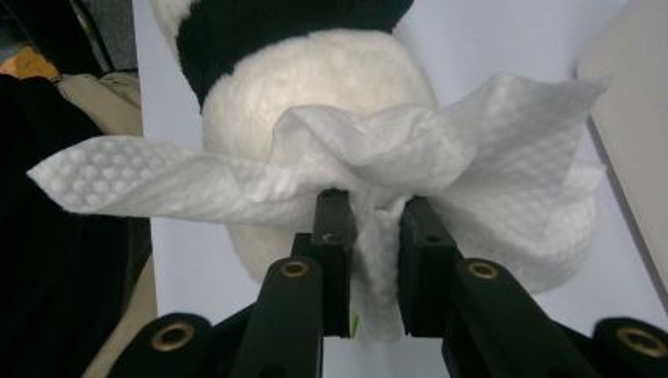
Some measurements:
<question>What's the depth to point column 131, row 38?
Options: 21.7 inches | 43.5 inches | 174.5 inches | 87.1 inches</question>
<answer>43.5 inches</answer>
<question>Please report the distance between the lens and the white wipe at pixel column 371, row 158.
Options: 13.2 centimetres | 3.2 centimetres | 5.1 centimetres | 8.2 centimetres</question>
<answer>8.2 centimetres</answer>
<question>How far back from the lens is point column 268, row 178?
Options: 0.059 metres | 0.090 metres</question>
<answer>0.090 metres</answer>
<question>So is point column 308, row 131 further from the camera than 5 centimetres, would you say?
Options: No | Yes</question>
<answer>Yes</answer>
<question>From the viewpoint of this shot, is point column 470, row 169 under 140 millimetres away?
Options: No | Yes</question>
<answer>Yes</answer>
